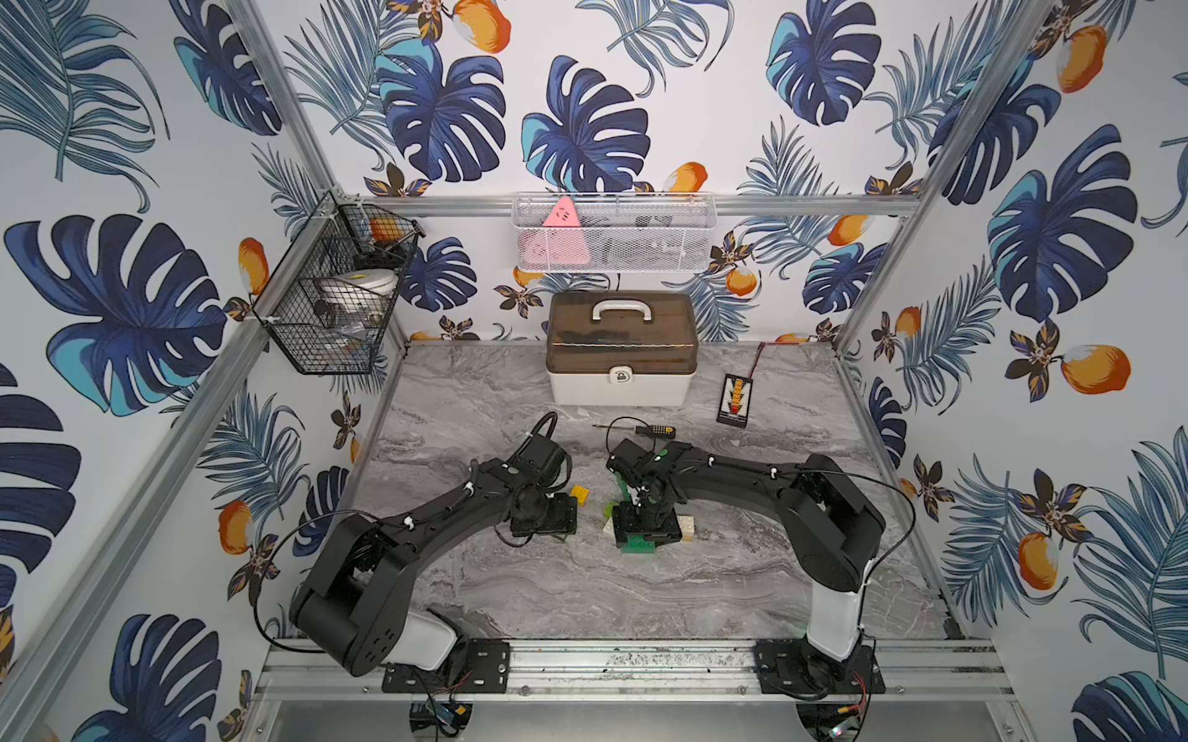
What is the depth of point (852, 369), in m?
1.235
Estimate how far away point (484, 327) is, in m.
1.246
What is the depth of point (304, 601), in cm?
45.0
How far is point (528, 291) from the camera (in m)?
1.149
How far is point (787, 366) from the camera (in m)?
1.198
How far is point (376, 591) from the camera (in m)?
0.432
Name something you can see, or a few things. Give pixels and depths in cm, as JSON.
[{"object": "brown lid storage box", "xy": [606, 349], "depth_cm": 95.3}, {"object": "black card with arrows", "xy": [734, 408], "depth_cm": 107.6}, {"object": "black handle screwdriver", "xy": [662, 431], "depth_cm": 102.5}, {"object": "white object in basket", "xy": [358, 285], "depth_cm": 81.0}, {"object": "black wire basket", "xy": [330, 298], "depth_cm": 82.0}]
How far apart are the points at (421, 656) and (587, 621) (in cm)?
30.8
